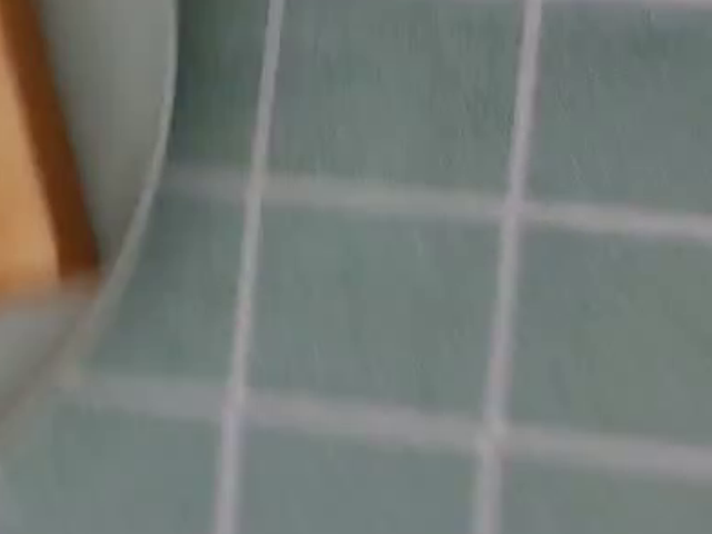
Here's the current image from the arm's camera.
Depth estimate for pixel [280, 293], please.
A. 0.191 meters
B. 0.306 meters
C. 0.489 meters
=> B
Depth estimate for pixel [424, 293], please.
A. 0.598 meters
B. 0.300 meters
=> B
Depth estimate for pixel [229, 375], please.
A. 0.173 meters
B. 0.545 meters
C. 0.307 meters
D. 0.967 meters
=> C
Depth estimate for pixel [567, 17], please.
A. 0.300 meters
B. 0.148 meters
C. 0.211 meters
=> A
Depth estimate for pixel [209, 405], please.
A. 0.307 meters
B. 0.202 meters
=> A
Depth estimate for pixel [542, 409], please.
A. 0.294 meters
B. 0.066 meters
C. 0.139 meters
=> A
